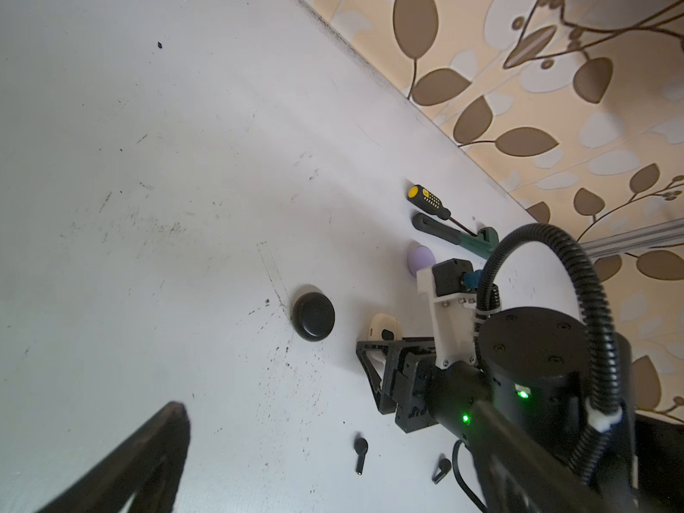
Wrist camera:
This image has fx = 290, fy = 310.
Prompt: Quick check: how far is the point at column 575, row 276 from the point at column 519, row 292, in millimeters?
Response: ~529 mm

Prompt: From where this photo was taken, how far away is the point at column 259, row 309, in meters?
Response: ~0.288 m

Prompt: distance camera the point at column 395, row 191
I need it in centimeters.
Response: ~46.0 cm

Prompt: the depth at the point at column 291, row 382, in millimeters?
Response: ~289 mm

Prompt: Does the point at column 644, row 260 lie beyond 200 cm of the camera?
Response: No

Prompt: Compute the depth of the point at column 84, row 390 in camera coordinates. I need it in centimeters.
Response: ~20.0 cm

